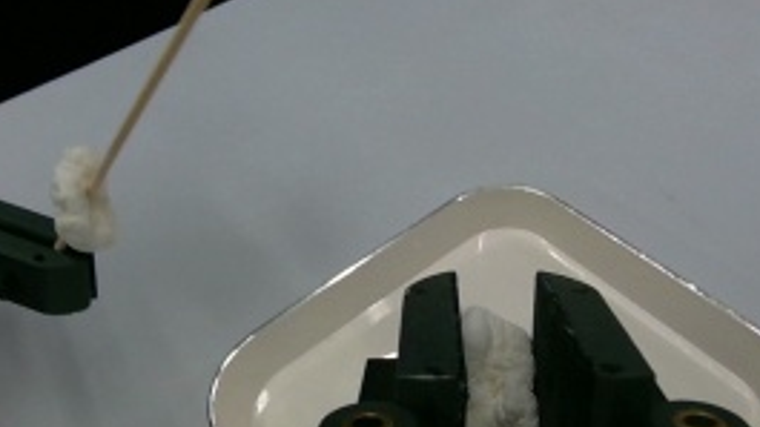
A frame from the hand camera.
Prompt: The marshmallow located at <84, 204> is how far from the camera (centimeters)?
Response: Approximately 16.8 cm.

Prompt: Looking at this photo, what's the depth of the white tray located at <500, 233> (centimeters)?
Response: The camera is 25.7 cm from the white tray located at <500, 233>.

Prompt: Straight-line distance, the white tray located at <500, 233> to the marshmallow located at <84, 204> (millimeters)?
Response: I get 150 mm.

